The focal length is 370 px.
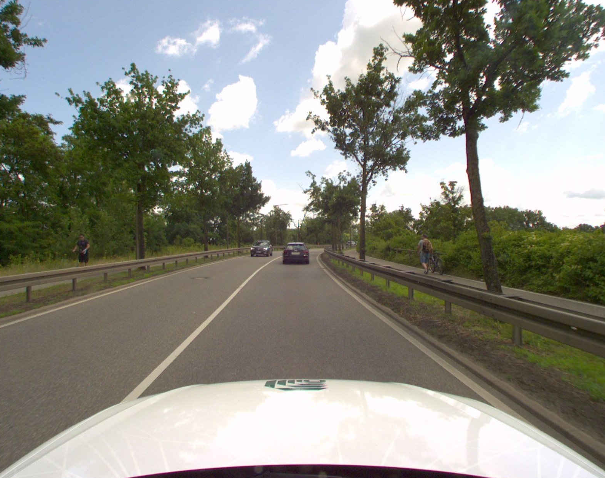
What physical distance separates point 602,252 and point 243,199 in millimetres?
35418

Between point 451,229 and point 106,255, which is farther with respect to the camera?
point 106,255

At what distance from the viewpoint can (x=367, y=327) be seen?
263 inches

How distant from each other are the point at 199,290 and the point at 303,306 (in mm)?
4586

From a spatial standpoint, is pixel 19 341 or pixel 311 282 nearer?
pixel 19 341

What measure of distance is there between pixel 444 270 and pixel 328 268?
6.50 meters

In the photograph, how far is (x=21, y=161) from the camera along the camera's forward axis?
25260mm

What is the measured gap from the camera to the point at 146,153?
15964 millimetres

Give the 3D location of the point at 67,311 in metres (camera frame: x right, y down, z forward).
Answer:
(-5.25, 1.60, 8.11)

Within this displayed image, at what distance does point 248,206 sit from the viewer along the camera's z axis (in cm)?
4257

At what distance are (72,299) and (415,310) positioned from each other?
8.58 metres

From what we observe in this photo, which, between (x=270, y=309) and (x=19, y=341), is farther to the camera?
(x=270, y=309)

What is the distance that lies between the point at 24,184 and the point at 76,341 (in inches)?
1148

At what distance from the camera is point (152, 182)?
1783 cm

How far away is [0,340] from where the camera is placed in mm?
5812

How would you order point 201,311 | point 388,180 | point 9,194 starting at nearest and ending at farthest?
point 201,311 → point 388,180 → point 9,194

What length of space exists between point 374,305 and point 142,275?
1129cm

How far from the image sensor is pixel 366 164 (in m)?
18.3

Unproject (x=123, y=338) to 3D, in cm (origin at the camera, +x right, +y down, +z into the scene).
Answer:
(-293, 160, 597)

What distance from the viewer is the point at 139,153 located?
16.0 meters

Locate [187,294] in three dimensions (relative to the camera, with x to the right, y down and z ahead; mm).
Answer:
(-3395, 1611, 10804)

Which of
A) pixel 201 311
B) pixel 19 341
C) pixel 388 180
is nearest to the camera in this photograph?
pixel 19 341

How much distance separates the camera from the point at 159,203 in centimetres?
1811
